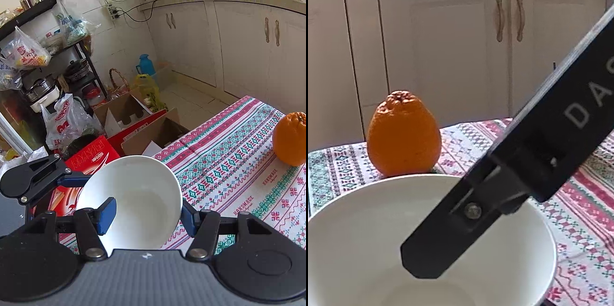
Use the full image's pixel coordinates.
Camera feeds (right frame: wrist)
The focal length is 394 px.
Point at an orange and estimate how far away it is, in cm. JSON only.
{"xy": [404, 135], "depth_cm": 39.6}
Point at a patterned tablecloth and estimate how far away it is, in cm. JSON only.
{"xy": [611, 219], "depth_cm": 34.4}
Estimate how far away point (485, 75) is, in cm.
112.9
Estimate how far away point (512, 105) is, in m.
1.208
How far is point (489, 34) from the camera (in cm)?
106.2
